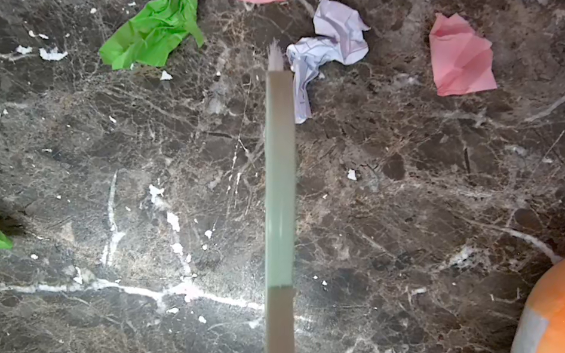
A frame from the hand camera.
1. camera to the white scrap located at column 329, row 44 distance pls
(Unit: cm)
26.5
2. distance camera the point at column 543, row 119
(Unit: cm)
27.7
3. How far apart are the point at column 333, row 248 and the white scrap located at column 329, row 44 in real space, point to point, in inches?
5.2
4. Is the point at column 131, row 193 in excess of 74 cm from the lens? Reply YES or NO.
NO
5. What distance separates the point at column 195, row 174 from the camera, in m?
0.300
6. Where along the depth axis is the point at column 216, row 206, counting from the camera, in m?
0.301
